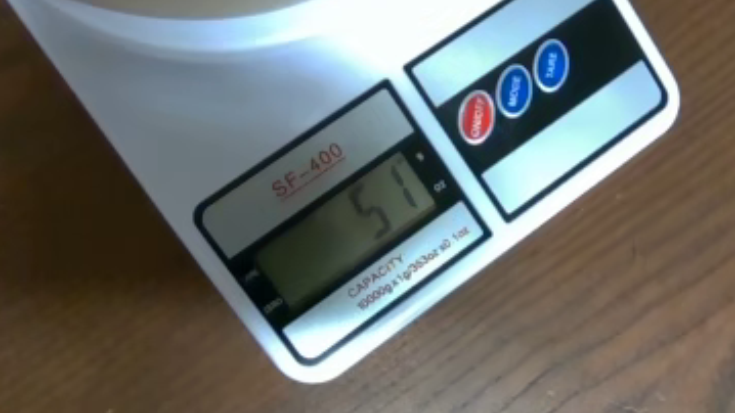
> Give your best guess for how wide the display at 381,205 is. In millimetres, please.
about 19 millimetres
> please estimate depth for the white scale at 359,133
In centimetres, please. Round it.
about 19 centimetres
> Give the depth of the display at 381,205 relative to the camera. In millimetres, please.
about 194 millimetres
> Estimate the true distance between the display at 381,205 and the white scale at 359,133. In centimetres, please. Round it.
about 2 centimetres
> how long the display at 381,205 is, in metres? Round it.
about 0.05 metres
